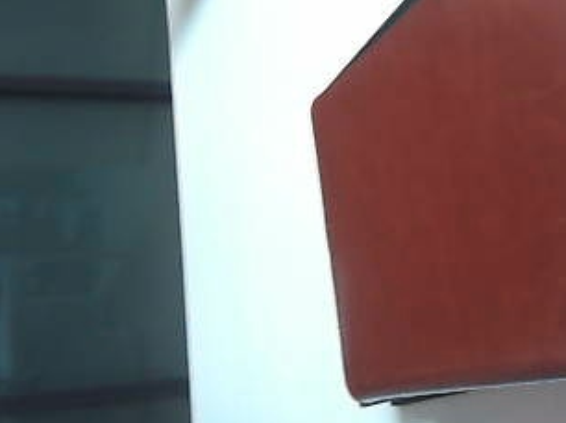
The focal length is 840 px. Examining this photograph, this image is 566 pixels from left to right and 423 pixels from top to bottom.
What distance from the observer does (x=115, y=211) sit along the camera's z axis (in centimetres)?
310.0

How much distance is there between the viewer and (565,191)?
24.7cm

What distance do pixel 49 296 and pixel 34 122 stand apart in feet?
2.066

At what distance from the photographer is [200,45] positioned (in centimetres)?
83.4

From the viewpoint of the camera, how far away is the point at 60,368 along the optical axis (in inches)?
115.95

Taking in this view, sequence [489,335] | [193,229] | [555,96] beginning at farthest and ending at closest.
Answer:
[193,229] → [489,335] → [555,96]

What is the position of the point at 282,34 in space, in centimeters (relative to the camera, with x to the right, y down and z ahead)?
(-0.1, -13.0, 61.0)

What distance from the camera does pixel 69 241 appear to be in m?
3.040

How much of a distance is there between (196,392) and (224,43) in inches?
14.08

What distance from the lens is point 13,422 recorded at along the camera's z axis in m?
2.871

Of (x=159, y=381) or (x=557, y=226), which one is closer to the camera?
(x=557, y=226)

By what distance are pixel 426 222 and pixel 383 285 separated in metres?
0.046

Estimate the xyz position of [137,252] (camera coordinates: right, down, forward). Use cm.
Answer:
(-52.4, 14.6, 309.4)

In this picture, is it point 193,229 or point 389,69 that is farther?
point 193,229

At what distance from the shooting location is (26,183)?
304.3 centimetres

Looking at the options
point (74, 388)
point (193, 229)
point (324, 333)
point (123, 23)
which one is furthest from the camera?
point (123, 23)

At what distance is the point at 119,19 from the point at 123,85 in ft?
0.934

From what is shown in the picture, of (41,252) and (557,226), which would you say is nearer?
(557,226)

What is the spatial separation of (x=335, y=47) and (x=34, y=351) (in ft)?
8.649

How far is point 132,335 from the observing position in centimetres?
302.7

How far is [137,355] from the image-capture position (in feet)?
9.895

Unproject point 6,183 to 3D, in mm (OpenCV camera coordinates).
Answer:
(-970, -100, 3029)

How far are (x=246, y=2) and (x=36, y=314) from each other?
97.42 inches
